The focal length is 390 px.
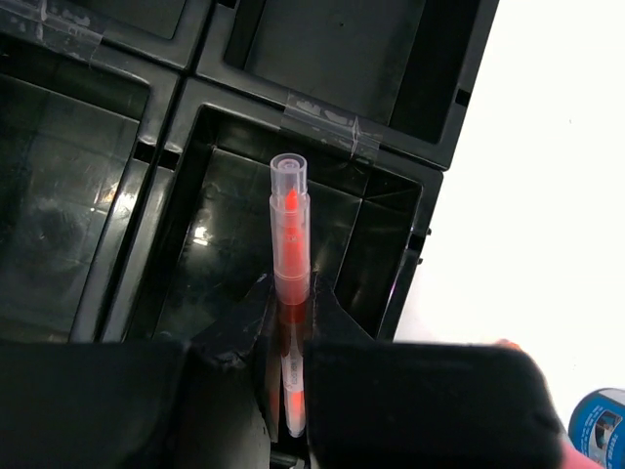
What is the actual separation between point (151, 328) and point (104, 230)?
80mm

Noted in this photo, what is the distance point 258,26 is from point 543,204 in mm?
230

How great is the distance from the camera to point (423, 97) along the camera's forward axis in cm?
20.9

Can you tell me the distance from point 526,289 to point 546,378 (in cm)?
6.9

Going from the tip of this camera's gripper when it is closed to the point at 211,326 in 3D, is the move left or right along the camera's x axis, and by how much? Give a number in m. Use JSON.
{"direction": "left", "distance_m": 0.018}

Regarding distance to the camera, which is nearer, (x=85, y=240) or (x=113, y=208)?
(x=113, y=208)

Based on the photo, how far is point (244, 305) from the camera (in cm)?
10.6

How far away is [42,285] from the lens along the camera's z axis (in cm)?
21.1

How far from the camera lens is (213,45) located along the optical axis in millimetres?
153

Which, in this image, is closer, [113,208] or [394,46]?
[113,208]

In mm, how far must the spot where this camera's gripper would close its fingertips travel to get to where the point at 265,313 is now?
51

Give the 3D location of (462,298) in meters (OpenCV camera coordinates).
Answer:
(0.104, 0.042, 0.264)

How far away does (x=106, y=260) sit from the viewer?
5.76 inches

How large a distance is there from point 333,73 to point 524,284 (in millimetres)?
198

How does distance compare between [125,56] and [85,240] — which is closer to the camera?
[125,56]

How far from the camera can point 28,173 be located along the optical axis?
20.8cm

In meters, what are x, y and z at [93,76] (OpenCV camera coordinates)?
(-0.091, -0.067, 0.158)

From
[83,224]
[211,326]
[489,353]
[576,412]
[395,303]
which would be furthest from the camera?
[576,412]

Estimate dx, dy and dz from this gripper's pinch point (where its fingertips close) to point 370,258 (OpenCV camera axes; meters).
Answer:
(0.037, -0.006, 0.056)

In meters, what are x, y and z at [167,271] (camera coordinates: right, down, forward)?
(-0.076, 0.017, 0.200)

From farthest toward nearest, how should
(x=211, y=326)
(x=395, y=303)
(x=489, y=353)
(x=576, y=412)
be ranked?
1. (x=576, y=412)
2. (x=395, y=303)
3. (x=211, y=326)
4. (x=489, y=353)

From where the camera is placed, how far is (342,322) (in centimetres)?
9.3

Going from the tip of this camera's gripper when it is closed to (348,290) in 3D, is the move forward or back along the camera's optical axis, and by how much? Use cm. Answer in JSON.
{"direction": "forward", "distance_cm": 7.4}

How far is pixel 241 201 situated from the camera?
0.755 feet

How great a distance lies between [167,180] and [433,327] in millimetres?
196

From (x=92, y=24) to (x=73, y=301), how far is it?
0.145m

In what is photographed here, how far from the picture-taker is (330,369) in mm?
34
